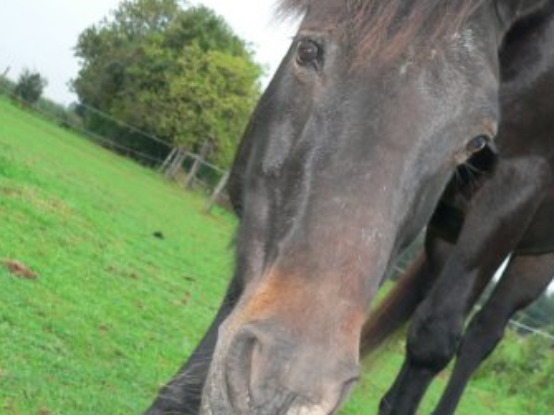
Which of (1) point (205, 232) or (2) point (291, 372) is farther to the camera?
(1) point (205, 232)

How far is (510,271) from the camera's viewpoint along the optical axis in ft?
17.4

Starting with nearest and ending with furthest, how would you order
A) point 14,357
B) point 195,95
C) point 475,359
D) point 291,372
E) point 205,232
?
point 291,372, point 14,357, point 475,359, point 205,232, point 195,95

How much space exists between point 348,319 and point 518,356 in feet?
34.6

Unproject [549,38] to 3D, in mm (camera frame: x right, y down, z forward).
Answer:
(1116, -691, 3206)

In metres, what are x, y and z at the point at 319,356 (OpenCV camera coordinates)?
(0.09, 0.31, 1.72)

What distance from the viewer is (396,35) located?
2.13 m

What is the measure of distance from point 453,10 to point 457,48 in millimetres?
106

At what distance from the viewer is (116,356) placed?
4248 mm

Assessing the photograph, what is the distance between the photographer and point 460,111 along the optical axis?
2.21 m

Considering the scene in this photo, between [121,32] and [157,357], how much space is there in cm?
5324

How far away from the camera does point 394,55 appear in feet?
6.94

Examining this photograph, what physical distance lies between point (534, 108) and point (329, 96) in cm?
143

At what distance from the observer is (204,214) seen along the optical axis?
20.8 metres

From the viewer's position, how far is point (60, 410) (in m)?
3.01

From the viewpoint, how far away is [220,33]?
50170mm

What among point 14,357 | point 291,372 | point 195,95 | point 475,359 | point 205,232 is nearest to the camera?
point 291,372

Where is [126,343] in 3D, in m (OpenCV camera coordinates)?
(-0.83, 0.75, 4.63)

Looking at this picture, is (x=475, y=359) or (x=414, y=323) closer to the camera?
(x=414, y=323)

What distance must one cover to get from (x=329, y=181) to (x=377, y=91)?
10.9 inches

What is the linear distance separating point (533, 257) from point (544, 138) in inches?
85.2

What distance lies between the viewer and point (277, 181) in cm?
226

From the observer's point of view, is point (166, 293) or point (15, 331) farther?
point (166, 293)
